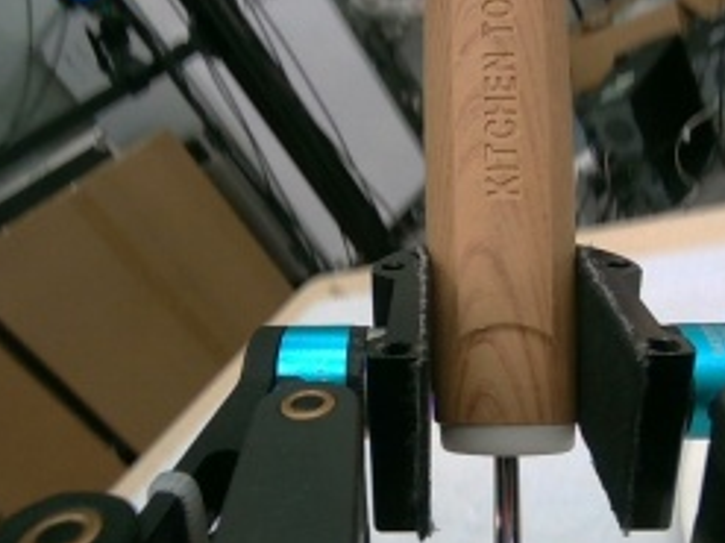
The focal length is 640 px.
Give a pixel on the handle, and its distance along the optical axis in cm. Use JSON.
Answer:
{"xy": [497, 192], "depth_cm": 9.5}

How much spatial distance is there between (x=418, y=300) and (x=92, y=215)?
2092 millimetres

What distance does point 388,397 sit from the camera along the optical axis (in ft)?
0.243

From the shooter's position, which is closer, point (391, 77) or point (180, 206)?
point (180, 206)

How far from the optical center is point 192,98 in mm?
1466

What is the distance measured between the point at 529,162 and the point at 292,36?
240.0cm

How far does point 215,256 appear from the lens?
220.6cm

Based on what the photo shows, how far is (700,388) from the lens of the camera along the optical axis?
73 mm

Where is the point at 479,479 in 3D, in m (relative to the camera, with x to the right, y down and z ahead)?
(0.068, 0.121, 0.362)

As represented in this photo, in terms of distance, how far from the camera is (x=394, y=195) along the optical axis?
2.580 m

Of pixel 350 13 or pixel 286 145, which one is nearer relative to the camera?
pixel 286 145

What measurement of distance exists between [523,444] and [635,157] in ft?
5.457

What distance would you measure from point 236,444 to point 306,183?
154.8 centimetres

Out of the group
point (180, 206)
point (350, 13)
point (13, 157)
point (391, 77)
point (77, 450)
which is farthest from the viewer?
point (391, 77)

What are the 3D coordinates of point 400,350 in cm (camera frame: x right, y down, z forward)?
(0.5, 0.9, 7.5)

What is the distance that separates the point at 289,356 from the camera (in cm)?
8.4

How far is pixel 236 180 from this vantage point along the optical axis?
226.3 cm

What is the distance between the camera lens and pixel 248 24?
1.456 meters
